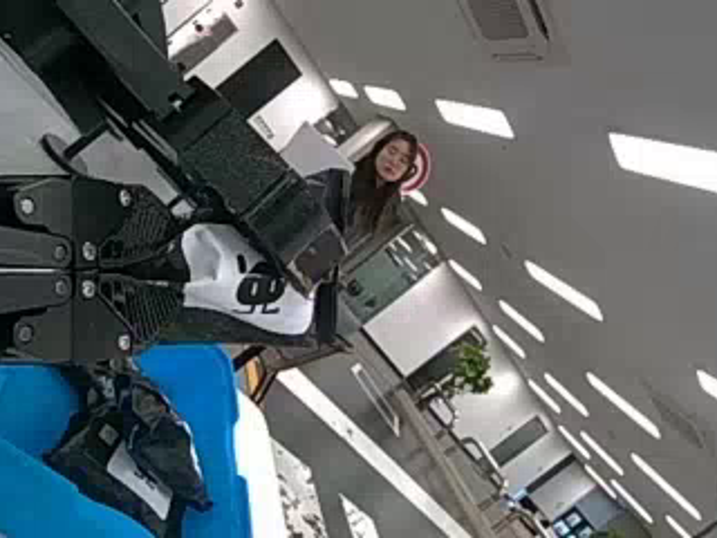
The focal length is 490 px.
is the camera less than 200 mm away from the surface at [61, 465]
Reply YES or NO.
NO
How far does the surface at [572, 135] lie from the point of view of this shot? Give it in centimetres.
Roughly 338.7 cm.
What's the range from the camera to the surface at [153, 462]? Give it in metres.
The depth is 0.374 m.
